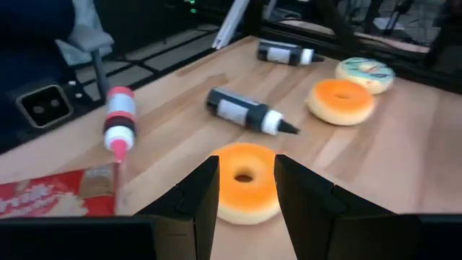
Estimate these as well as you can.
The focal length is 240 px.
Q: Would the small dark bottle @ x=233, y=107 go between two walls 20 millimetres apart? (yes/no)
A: No
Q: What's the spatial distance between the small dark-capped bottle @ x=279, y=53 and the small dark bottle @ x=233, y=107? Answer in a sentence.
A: As the crow flies, the small dark-capped bottle @ x=279, y=53 to the small dark bottle @ x=233, y=107 is 189 millimetres.
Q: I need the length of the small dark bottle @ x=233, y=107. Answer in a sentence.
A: The longest side of the small dark bottle @ x=233, y=107 is approximately 118 millimetres.
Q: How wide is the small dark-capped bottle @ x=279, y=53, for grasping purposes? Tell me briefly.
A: For the small dark-capped bottle @ x=279, y=53, the width is 34 millimetres.
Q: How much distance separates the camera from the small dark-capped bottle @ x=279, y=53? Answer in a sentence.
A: Judging by eye, the small dark-capped bottle @ x=279, y=53 is 412 millimetres from the camera.
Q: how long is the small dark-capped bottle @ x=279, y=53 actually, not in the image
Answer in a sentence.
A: In real life, the small dark-capped bottle @ x=279, y=53 is about 117 millimetres long.
